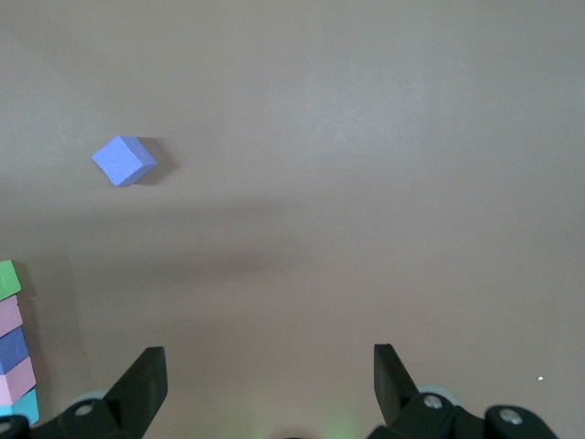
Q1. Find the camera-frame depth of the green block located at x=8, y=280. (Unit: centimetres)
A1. 63.6

